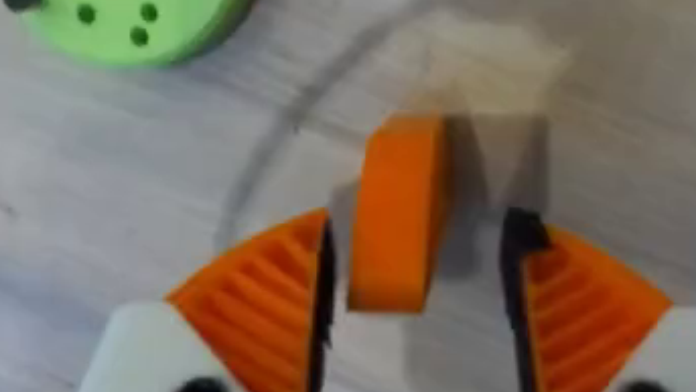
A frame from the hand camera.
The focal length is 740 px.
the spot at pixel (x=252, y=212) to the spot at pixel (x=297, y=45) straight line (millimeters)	63
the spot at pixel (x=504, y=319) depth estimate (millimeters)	267
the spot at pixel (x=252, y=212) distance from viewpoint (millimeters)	277
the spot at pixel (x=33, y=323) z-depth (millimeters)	306
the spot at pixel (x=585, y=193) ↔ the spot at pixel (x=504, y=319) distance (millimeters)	55
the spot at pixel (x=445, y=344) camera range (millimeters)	274
